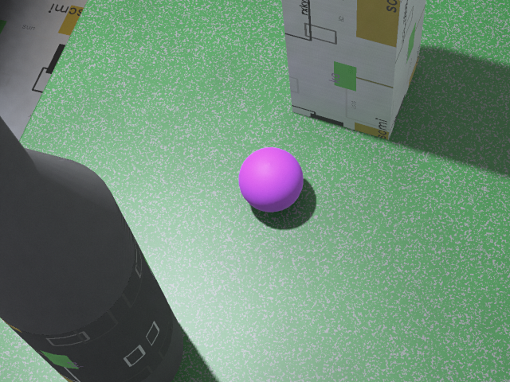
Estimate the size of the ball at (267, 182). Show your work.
Real span ≈ 4.2 cm
Endpoints: (248, 202), (293, 156)
Span in the image = sqrt((293 - 248)^2 + (202 - 156)^2) = 64 px
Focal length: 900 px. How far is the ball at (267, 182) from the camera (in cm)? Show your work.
Distance = focal length * real span / span in the image = 900 * 4.2 / 64 = 59.1 cm
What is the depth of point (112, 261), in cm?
40.5
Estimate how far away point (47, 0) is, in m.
1.76
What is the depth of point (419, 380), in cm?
54.9
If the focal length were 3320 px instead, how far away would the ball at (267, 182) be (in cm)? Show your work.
Distance = focal length * real span / span in the image = 3320 * 4.2 / 64 = 217.9 cm
